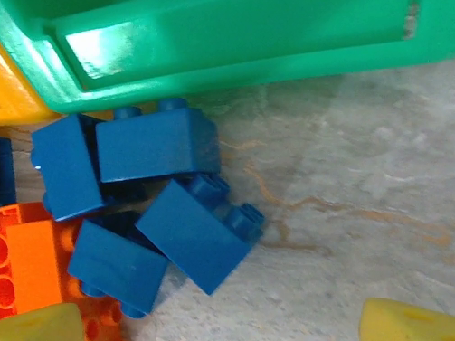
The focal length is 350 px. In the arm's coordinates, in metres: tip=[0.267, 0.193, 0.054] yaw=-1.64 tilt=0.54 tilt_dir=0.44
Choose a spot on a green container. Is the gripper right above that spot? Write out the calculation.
Green container: pixel (102, 37)
Where the gripper would land: (250, 282)
Gap right in the picture ≈ -0.028 m
Gap up in the picture ≈ 0.075 m
Picture right, in the arm's axes = (cos(yaw), sin(yaw)) = (cos(-1.64), sin(-1.64)) = (-0.069, -0.998)
Picture up, in the arm's axes = (-sin(yaw), cos(yaw)) = (0.998, -0.069)
Move = gap right × picture right + gap up × picture up = -0.028 × (-0.069, -0.998) + 0.075 × (0.998, -0.069) = (0.077, 0.023) m
New position = tip + move = (0.267, 0.193) + (0.077, 0.023) = (0.344, 0.216) m
Distance to move = √(0.077² + 0.023²) = 0.080 m
Lined up (within 0.02 m)? 0.080 ≥ 0.02, so no
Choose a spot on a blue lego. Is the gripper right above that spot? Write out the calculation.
Blue lego: pixel (204, 233)
Where the gripper would land: (250, 282)
Gap right in the picture ≈ -0.007 m
Gap up in the picture ≈ 0.022 m
Picture right, in the arm's axes = (cos(yaw), sin(yaw)) = (cos(-1.64), sin(-1.64)) = (-0.069, -0.998)
Picture up, in the arm's axes = (-sin(yaw), cos(yaw)) = (0.998, -0.069)
Move = gap right × picture right + gap up × picture up = -0.007 × (-0.069, -0.998) + 0.022 × (0.998, -0.069) = (0.022, 0.005) m
New position = tip + move = (0.267, 0.193) + (0.022, 0.005) = (0.289, 0.198) m
Distance to move = √(0.022² + 0.005²) = 0.023 m
Lined up (within 0.02 m)? 0.023 ≥ 0.02, so no
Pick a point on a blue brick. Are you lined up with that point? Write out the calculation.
Blue brick: pixel (173, 141)
Where the gripper would land: (250, 282)
Gap right in the picture ≈ -0.015 m
Gap up in the picture ≈ 0.048 m
Picture right, in the arm's axes = (cos(yaw), sin(yaw)) = (cos(-1.64), sin(-1.64)) = (-0.069, -0.998)
Picture up, in the arm's axes = (-sin(yaw), cos(yaw)) = (0.998, -0.069)
Move = gap right × picture right + gap up × picture up = -0.015 × (-0.069, -0.998) + 0.048 × (0.998, -0.069) = (0.049, 0.012) m
New position = tip + move = (0.267, 0.193) + (0.049, 0.012) = (0.316, 0.205) m
Distance to move = √(0.049² + 0.012²) = 0.050 m
Lined up (within 0.02 m)? 0.050 ≥ 0.02, so no
